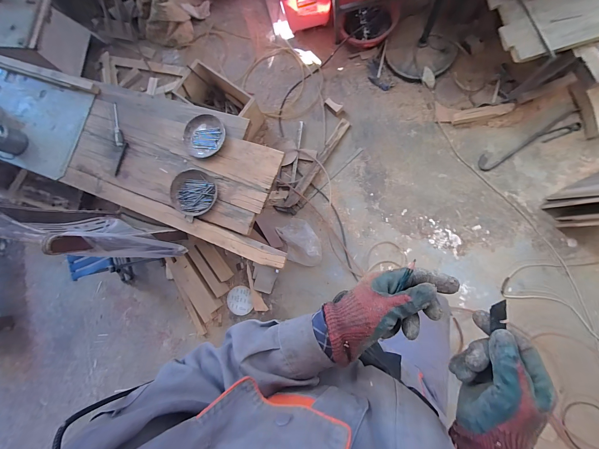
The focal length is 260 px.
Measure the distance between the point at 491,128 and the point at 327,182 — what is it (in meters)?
0.928

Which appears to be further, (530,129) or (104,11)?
(104,11)

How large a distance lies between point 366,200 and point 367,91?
63.3cm

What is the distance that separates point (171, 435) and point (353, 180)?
1399 mm

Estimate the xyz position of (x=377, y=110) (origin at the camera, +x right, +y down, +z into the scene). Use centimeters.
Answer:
(44.5, -65.5, 147.2)

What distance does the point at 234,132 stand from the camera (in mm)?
1108

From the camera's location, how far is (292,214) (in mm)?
1499

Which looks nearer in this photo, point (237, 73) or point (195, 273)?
point (195, 273)

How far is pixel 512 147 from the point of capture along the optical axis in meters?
1.370

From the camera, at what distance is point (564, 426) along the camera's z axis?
3.901ft

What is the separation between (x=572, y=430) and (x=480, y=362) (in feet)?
5.257

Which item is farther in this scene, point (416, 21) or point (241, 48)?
point (241, 48)

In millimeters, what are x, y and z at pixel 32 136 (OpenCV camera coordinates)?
(-1253, -410, 1205)

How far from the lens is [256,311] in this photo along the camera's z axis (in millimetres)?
1469

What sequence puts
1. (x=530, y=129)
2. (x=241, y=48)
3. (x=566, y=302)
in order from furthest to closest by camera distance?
(x=241, y=48), (x=530, y=129), (x=566, y=302)

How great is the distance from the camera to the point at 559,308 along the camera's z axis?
4.087 feet

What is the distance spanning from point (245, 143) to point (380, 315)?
99.3cm

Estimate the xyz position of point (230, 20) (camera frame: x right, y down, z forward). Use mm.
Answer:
(-454, -1332, 1679)

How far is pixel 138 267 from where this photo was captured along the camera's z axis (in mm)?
1602

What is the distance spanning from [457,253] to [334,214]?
67.5 cm

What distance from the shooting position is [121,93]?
3.996 feet

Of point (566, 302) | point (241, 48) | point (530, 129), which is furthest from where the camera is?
point (241, 48)

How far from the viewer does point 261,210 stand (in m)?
1.090
